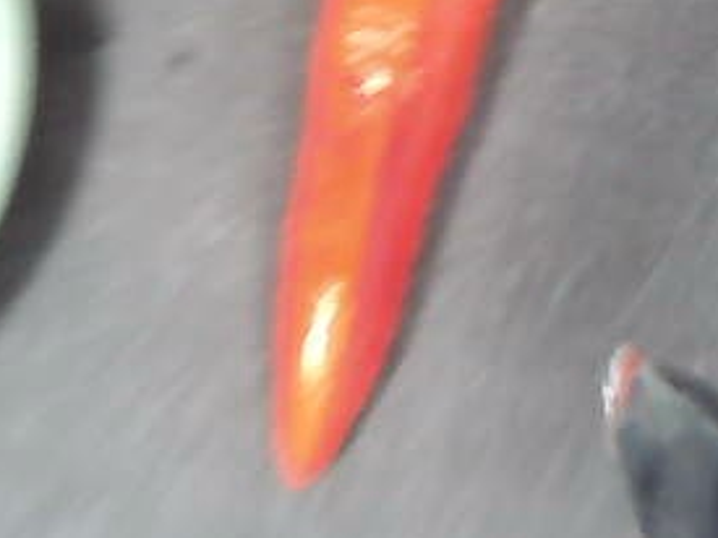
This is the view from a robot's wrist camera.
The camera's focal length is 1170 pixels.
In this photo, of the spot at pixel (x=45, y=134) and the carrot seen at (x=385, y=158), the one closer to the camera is the carrot seen at (x=385, y=158).
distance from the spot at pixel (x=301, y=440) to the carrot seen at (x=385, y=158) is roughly 6.5cm
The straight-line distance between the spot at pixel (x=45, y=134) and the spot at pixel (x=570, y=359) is 14.4cm.
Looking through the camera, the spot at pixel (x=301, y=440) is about 26.7cm away.
